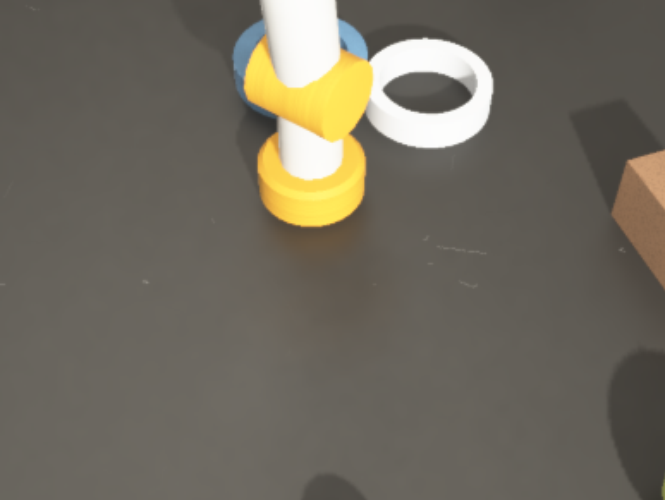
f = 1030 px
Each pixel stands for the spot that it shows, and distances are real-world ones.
Straight-line distance, the spot at pixel (157,62) to the spot at pixel (248,303)? Reply in plain English.
Straight line: 25.6cm.
Estimate the camera's range to the spot at pixel (157,62). Reply in plain English.
Somewhere near 83.0cm.
I want to know how far the spot at pixel (284,62) is from the camera. Reply in plain English.
I'd say 61.8cm.
